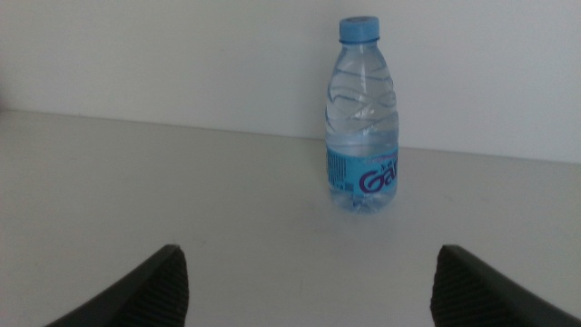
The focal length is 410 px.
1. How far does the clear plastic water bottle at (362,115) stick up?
Approximately 16.3 cm.
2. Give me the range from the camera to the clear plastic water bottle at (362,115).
Approximately 34.4 cm.
